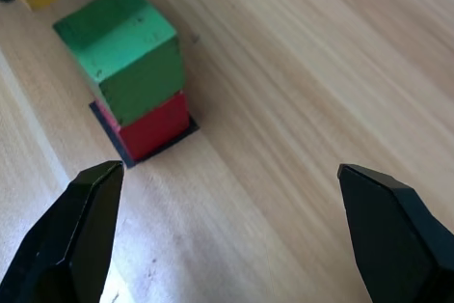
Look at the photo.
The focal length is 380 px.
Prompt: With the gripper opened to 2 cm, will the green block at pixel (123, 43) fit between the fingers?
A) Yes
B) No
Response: B

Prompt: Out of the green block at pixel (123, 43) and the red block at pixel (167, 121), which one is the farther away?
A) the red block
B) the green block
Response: A

